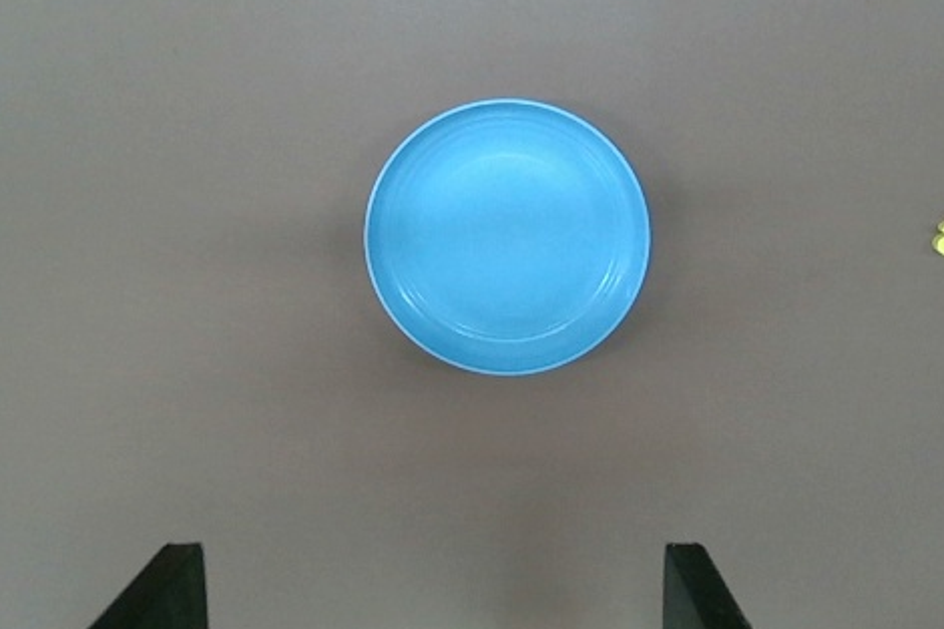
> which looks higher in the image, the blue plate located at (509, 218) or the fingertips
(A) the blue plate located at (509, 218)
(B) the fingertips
A
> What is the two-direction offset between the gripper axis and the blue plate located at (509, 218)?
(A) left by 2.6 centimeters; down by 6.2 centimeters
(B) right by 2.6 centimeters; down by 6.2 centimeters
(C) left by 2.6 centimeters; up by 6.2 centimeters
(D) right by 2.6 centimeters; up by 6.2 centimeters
D
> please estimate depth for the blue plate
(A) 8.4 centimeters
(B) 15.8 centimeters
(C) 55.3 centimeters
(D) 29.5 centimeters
C
